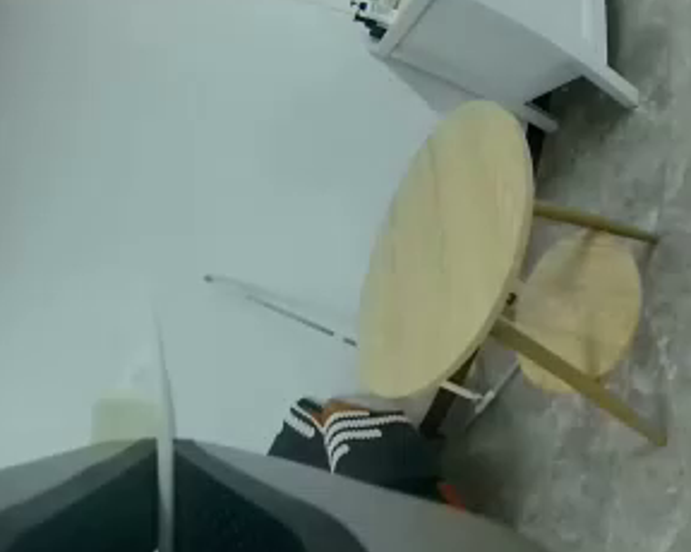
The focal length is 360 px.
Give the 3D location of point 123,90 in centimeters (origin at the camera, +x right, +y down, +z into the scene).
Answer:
(-76.6, -72.5, 107.7)

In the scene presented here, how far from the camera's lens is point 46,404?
44.92 inches

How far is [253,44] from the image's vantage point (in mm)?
1181

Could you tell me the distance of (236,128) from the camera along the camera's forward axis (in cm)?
120.6

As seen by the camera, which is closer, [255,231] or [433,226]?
[433,226]

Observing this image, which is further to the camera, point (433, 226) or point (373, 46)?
point (373, 46)

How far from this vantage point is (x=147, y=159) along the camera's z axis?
1.137 m

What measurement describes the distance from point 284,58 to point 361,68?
0.282 meters

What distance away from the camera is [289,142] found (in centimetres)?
125.9

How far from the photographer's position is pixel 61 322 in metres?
1.119

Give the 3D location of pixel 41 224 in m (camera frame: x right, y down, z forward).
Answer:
(-1.153, -0.213, 1.051)

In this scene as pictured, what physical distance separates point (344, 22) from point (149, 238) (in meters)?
1.104

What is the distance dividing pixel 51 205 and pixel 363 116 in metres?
1.251

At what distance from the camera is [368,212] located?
135.9 cm

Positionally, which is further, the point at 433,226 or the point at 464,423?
the point at 464,423

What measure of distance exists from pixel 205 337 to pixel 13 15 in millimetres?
1678

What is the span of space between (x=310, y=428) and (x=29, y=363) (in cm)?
121.9

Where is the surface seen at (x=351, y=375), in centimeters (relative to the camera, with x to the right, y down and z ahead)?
(3.5, 37.8, 142.9)

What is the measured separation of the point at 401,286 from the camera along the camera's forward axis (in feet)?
2.569

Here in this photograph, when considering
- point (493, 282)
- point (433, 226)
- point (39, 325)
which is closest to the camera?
point (493, 282)

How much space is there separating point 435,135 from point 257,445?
1253 mm

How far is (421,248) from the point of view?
753 mm

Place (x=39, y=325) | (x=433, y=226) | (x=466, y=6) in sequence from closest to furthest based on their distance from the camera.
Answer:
(x=433, y=226) < (x=466, y=6) < (x=39, y=325)
